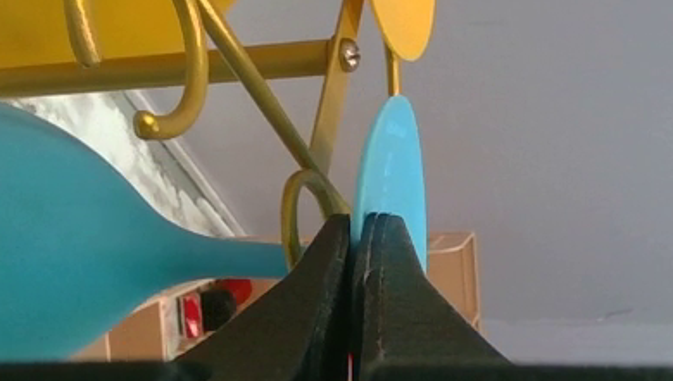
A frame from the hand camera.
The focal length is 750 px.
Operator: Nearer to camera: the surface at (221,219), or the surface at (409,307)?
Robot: The surface at (409,307).
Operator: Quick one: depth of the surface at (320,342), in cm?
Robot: Roughly 8.6 centimeters.
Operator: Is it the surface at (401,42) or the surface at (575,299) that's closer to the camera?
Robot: The surface at (401,42).
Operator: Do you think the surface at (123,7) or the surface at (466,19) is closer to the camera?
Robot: The surface at (123,7).
